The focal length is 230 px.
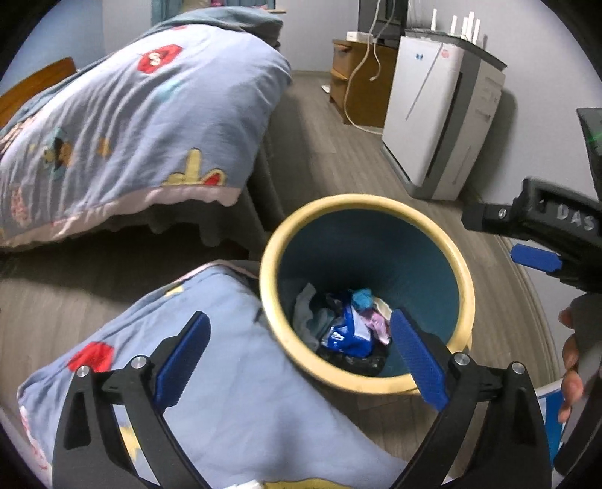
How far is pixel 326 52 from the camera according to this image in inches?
75.34

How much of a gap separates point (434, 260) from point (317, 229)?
6.96 inches

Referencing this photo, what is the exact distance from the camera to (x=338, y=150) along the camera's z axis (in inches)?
36.83

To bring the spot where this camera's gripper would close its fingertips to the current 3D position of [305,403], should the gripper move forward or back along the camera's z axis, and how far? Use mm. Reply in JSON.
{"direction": "forward", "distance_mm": 53}

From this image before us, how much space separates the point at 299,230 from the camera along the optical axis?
29.2 centimetres

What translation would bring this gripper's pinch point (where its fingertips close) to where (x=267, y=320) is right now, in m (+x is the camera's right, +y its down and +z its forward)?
(-0.032, 0.033, 0.080)

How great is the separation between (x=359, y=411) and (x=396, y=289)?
25.0 centimetres

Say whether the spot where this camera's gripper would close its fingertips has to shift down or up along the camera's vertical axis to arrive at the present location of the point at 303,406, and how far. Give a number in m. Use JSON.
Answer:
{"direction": "down", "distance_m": 0.113}

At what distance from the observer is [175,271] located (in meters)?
0.536

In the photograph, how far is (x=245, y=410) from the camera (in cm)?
17.5

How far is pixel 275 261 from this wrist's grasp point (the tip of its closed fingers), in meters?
0.124

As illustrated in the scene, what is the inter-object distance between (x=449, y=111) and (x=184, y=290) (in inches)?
30.47

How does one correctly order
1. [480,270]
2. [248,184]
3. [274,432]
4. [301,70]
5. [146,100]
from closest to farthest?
[274,432] < [146,100] < [248,184] < [480,270] < [301,70]

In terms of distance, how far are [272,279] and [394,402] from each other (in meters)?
0.376

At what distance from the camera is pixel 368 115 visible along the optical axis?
109.1cm

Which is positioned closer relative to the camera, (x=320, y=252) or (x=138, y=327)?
(x=138, y=327)

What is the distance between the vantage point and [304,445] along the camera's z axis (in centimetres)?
15.5

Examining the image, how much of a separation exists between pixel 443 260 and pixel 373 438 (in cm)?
35.8

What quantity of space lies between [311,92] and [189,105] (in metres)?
1.830

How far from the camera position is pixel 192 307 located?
23.6 cm

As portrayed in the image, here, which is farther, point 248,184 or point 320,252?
point 248,184

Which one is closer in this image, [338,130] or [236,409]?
[236,409]

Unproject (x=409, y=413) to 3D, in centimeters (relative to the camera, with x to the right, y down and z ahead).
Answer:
(22.1, 33.6, 34.7)

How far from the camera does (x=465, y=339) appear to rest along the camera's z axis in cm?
19.0

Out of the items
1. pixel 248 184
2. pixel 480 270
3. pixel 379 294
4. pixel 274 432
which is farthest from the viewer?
pixel 480 270

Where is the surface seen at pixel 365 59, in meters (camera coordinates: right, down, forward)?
(0.318, -0.929, 0.828)

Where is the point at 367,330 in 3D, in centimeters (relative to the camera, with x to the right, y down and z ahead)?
(11.5, 14.4, 37.7)
